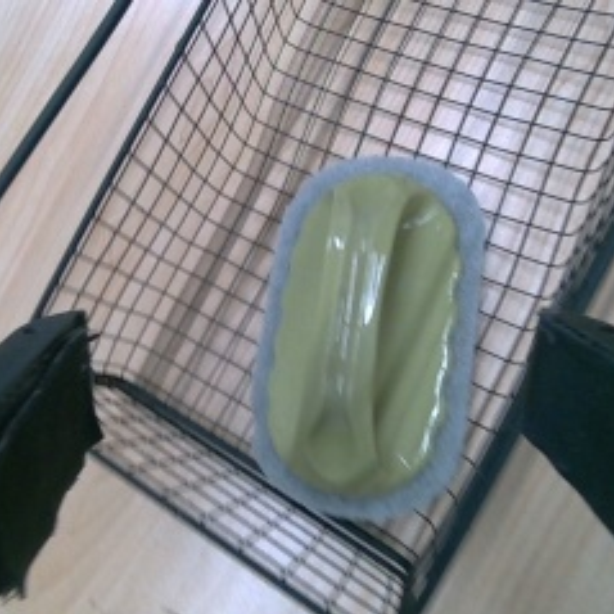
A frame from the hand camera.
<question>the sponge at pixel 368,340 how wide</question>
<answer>I'd estimate 7.4 cm.</answer>
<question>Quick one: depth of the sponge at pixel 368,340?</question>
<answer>18.6 cm or so.</answer>
